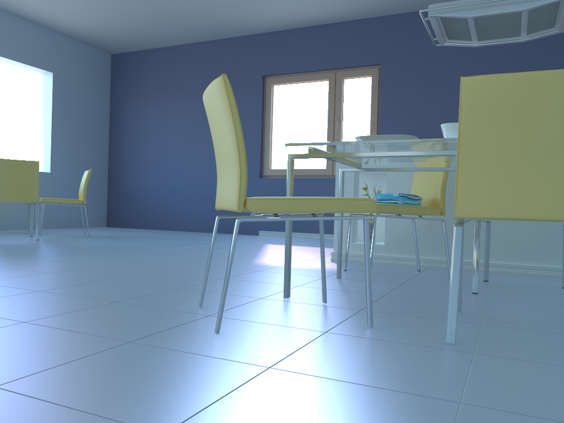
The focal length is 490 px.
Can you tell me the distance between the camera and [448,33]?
3400 mm

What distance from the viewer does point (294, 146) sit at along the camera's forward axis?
6.00ft

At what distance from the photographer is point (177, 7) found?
210 inches

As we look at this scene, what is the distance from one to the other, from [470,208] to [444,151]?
390mm

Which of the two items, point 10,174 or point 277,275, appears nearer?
point 277,275

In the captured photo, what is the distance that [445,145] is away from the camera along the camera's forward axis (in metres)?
1.69

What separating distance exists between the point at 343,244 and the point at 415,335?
190 cm

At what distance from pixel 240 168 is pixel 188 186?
5.28 m

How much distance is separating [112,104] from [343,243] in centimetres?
506

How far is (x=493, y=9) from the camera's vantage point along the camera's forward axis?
290 centimetres

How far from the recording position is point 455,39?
350cm

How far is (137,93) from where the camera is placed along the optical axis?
22.5 feet

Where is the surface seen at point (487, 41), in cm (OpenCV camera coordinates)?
(144, -119, 343)

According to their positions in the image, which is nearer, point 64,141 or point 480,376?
point 480,376

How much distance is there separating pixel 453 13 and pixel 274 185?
129 inches

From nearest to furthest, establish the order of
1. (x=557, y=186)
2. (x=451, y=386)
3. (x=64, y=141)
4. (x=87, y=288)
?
1. (x=451, y=386)
2. (x=557, y=186)
3. (x=87, y=288)
4. (x=64, y=141)

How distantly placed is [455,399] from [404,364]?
0.66ft

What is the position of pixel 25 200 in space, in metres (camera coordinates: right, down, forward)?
(-2.25, -0.09, 4.27)

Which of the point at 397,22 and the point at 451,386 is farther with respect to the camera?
the point at 397,22

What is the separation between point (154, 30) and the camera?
237 inches

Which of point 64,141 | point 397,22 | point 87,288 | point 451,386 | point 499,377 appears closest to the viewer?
point 451,386

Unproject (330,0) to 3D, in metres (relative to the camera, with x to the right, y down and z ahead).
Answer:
(0.50, -2.17, 5.02)

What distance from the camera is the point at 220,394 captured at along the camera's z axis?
35.3 inches
